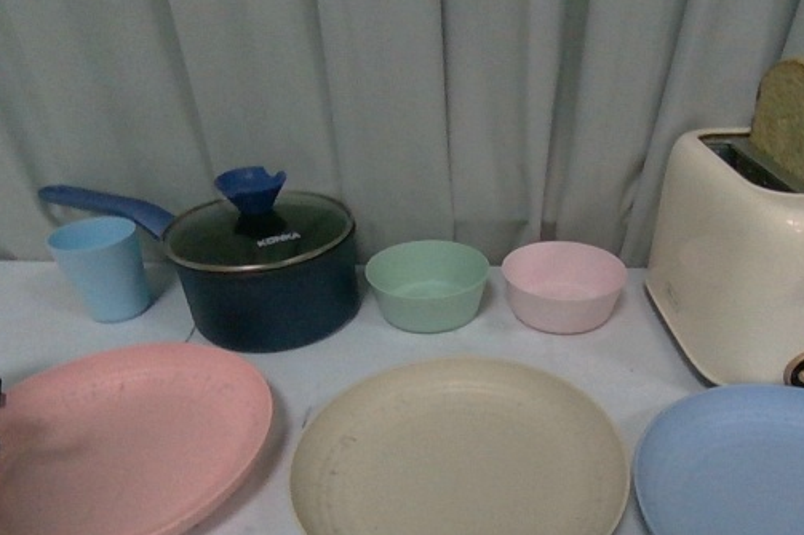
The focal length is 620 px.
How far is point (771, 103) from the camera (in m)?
0.520
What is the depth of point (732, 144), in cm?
56.2
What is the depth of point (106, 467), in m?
0.452
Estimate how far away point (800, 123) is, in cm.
48.3
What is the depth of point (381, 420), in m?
0.490
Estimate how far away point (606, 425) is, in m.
0.457
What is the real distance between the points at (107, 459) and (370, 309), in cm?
25.7
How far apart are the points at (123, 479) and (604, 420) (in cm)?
34.6
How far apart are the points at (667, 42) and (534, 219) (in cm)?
19.6
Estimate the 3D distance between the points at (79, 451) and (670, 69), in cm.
57.1
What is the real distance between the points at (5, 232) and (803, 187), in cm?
78.6
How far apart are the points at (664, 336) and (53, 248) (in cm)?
56.8
